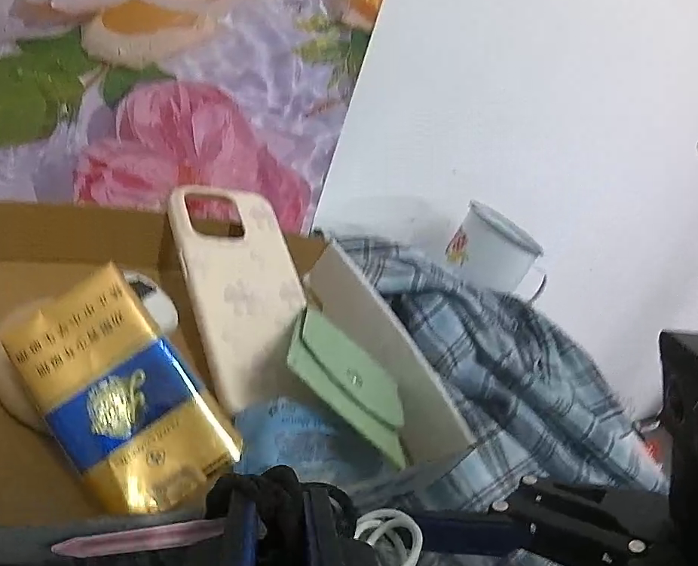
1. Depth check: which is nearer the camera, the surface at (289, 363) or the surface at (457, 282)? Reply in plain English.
That would be the surface at (289, 363).
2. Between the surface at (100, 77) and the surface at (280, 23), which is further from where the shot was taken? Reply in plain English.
I think the surface at (280, 23).
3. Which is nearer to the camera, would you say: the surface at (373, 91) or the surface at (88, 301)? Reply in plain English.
the surface at (88, 301)
